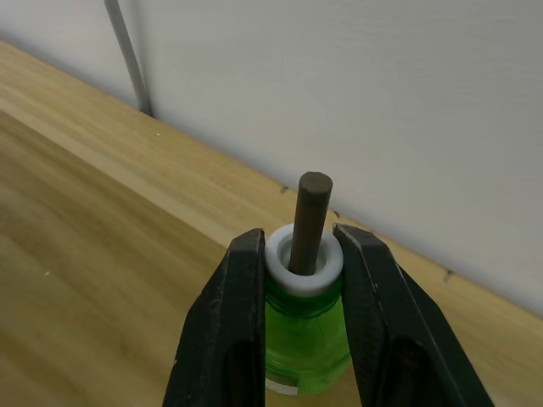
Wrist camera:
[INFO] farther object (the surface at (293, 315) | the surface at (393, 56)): The surface at (393, 56)
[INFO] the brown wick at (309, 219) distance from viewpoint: 7.7 cm
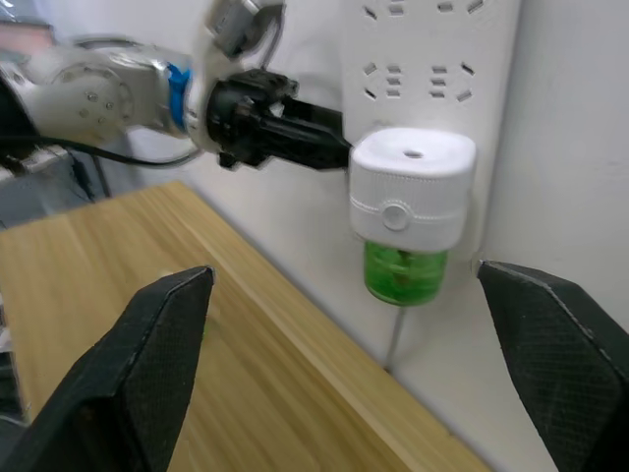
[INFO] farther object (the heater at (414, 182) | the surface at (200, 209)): The surface at (200, 209)
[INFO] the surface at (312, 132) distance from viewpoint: 22.6 cm
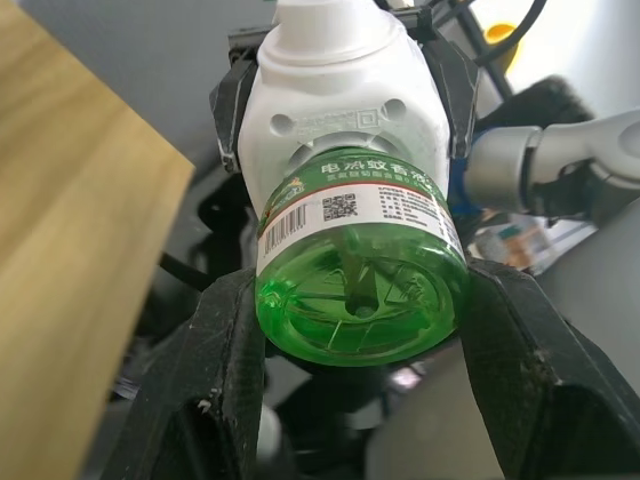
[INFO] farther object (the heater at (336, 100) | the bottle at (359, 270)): The heater
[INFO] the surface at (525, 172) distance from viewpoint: 30.4 cm
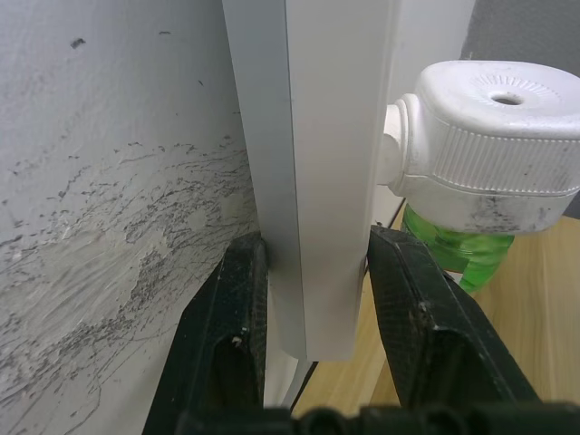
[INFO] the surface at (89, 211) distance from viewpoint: 8.1 cm
